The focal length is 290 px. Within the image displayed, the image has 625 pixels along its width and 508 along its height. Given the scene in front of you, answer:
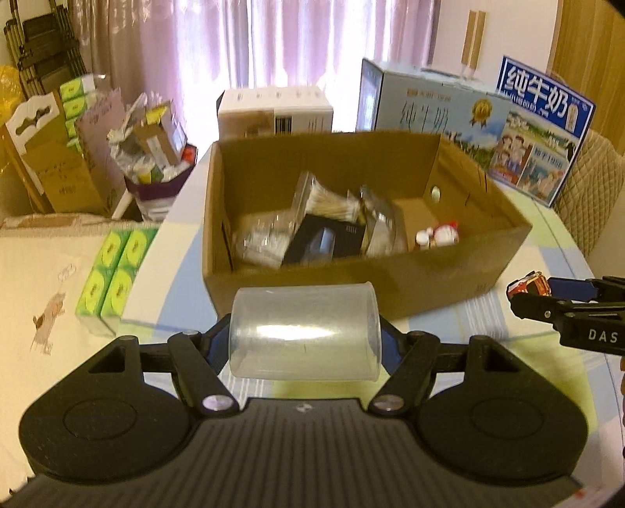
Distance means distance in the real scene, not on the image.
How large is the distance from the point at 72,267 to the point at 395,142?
2.969 ft

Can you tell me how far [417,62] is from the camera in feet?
3.510

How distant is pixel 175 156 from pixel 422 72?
2.667 ft

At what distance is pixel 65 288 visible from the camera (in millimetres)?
624

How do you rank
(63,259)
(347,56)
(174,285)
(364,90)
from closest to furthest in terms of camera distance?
(174,285)
(364,90)
(63,259)
(347,56)

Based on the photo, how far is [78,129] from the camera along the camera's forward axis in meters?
0.655

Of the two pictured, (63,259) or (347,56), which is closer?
(63,259)

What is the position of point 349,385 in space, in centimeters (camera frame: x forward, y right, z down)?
(25.4, 4.2, 13.1)

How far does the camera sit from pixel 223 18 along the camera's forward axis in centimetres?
97.1

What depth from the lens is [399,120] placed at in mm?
422

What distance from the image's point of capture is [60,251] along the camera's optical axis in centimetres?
71.7

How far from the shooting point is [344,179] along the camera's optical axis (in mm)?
413

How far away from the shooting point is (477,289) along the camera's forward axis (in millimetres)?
314

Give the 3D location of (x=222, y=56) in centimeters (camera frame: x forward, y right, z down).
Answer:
(111.7, -38.8, -90.6)

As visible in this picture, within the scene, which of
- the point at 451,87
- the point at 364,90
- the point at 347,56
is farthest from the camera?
the point at 347,56

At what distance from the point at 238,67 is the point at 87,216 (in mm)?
916

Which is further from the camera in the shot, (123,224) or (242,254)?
(123,224)

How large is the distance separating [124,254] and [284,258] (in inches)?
19.32

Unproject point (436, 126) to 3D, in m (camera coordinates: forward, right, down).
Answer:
(0.429, 0.224, -0.208)

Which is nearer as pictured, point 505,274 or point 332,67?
point 505,274

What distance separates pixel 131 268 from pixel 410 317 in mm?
570

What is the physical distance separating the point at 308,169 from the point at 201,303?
0.222 metres

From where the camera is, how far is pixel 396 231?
350 millimetres
